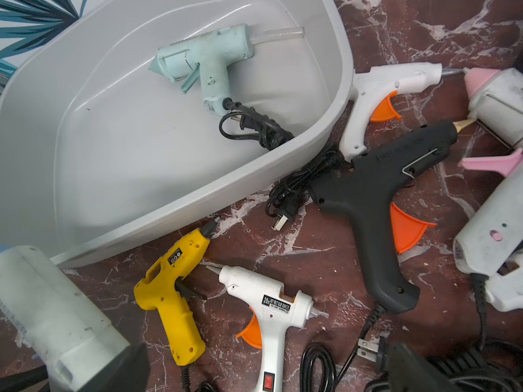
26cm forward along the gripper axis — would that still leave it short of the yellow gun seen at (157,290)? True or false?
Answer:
False.
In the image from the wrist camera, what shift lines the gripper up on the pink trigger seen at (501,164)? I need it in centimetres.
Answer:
21.1cm right and 2.3cm up.
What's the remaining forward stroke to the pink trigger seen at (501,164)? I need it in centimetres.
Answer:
16.1cm.
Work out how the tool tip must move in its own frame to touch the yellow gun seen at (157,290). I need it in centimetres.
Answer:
12.7cm left, 11.9cm down and 16.3cm forward.
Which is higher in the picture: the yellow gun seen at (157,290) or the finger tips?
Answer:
The yellow gun seen at (157,290).
